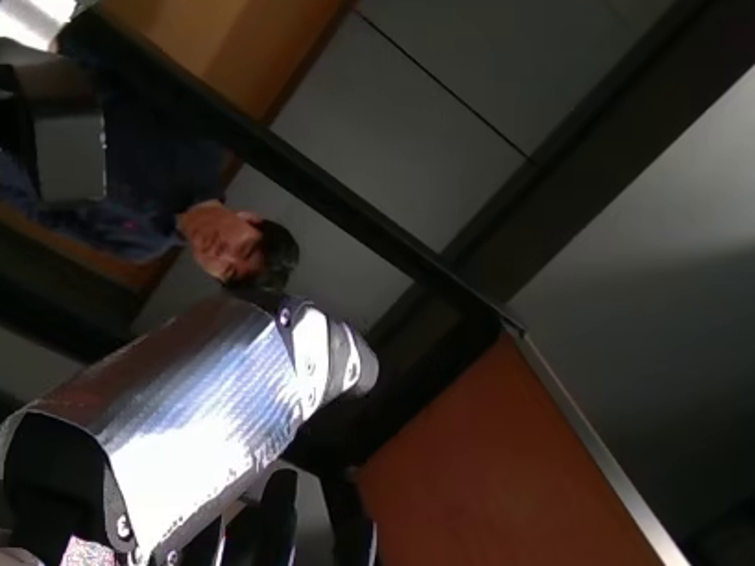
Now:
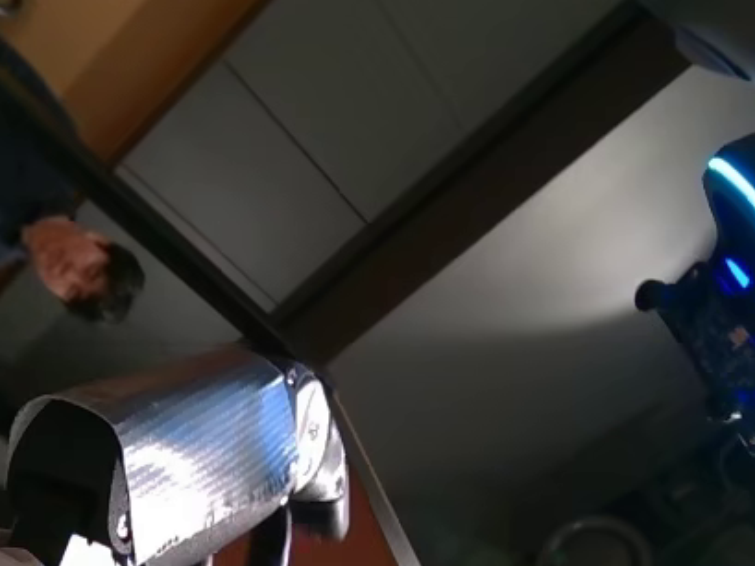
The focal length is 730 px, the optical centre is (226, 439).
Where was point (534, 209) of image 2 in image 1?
[727, 108]
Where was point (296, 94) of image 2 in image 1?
[436, 33]
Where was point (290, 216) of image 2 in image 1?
[441, 164]
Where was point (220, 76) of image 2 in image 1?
[354, 30]
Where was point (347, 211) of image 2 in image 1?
[506, 148]
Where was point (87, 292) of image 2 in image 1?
[243, 270]
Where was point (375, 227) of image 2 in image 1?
[536, 161]
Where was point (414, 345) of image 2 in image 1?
[592, 282]
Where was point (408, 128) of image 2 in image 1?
[566, 45]
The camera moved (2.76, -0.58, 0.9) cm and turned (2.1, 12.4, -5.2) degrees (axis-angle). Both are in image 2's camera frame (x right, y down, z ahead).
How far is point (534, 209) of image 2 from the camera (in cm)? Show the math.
Match in image 1: (727, 108)
Lens distortion: small
Corrected for the turn = (727, 108) rotated by (-2.1, -12.4, 5.2) degrees = (539, 209)
Parallax in x = 539 - 534 = 5 px, too small to triangulate
Depth by eye ≈ 213.2 cm
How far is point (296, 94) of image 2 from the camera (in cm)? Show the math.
Match in image 1: (436, 33)
Lens distortion: small
Corrected for the turn = (436, 33) rotated by (-2.1, -12.4, 5.2) degrees = (303, 96)
Parallax in x = 303 - 296 = 7 px, too small to triangulate
Depth by eye ≈ 220.5 cm
